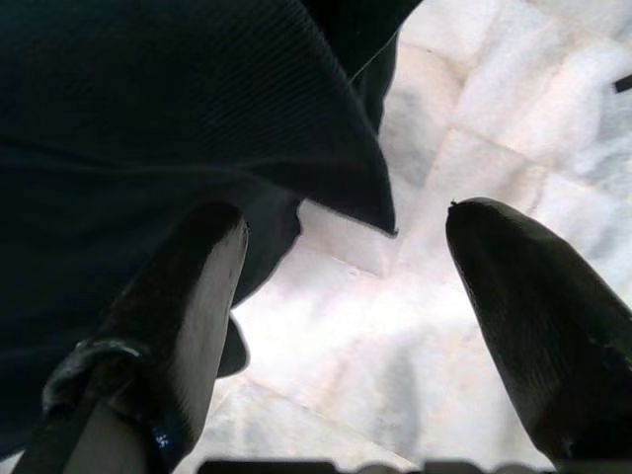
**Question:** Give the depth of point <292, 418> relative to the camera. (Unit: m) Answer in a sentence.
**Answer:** The distance from the camera to point <292, 418> is 0.716 meters.

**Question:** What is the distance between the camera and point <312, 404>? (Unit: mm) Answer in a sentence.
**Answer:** From where the picture was taken, point <312, 404> is about 718 millimeters away.

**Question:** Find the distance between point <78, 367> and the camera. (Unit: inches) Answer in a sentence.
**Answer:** Point <78, 367> appears at a camera distance of 2.4 inches.

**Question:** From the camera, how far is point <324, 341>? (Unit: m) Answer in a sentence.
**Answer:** Point <324, 341> is at a depth of 0.720 meters.

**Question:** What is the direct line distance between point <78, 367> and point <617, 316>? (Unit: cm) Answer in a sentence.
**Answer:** Measured in 3D, the distance from point <78, 367> to point <617, 316> is 8.3 centimeters.

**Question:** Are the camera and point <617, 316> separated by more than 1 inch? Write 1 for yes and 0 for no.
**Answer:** 1

